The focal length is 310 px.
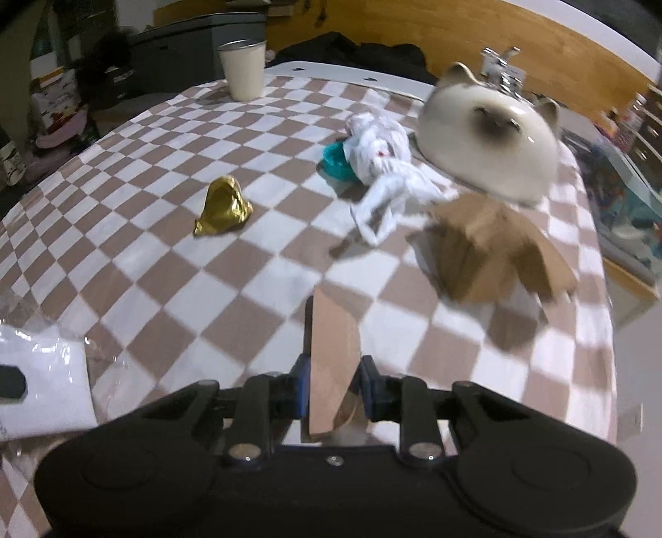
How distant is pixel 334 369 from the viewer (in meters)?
0.135

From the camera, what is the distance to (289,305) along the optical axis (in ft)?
0.633

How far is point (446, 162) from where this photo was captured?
0.295 meters

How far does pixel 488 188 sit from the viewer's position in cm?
28.3

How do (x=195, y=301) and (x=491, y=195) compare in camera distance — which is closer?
(x=195, y=301)

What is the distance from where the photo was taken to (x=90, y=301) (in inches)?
7.12

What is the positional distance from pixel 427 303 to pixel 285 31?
1534 mm

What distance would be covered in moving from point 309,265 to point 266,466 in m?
0.170

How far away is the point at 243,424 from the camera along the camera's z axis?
0.217 ft

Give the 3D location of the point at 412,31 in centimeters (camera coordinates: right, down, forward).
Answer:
(29.6, -102.6, 88.7)

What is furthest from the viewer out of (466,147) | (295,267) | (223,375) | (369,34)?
(369,34)

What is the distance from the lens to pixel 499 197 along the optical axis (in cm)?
28.4

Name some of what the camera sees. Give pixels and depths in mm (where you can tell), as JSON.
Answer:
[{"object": "cream paper cup", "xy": [245, 69], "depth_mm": 383}, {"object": "crumpled gold foil wrapper", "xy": [222, 207], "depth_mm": 226}, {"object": "teal lid", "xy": [338, 159]}, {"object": "checkered tablecloth", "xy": [166, 256], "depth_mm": 213}, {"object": "twisted white plastic bag", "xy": [384, 174], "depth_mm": 211}, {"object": "glossy cream cat-shaped ceramic", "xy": [488, 132], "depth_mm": 247}]

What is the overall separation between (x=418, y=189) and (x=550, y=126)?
0.176 m

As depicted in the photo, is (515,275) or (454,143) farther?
(454,143)

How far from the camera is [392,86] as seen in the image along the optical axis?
1.713 feet

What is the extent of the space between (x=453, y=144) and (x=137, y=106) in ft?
5.050

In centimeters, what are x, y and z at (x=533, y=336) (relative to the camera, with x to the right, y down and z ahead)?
(13.9, 3.5, 18.5)
